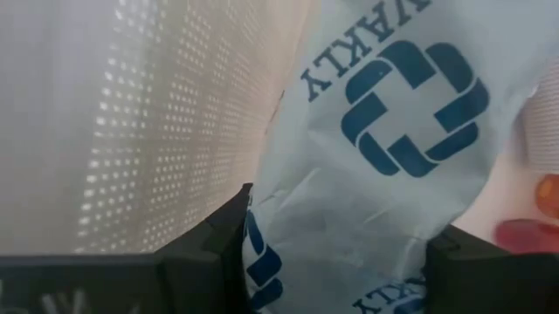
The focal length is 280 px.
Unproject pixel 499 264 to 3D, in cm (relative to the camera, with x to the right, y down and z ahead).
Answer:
(3.2, 1.6, 4.2)

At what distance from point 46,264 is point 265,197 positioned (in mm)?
41

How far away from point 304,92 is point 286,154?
0.048 feet

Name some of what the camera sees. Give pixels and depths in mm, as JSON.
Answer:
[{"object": "packet", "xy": [367, 174], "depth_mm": 61}]

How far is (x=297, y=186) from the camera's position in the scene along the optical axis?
0.065 m

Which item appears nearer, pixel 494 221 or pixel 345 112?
pixel 345 112

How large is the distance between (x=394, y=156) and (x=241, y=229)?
1.71 inches

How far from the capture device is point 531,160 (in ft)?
0.753

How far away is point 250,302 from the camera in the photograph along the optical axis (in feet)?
0.238

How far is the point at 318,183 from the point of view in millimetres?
63

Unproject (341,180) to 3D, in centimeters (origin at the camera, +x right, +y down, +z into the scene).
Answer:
(1.3, 0.5, 6.2)

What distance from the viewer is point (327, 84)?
6.1 cm

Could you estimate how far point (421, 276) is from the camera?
62 millimetres

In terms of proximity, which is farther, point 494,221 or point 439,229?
point 494,221

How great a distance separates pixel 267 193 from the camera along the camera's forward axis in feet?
0.221

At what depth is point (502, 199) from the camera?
0.771 feet
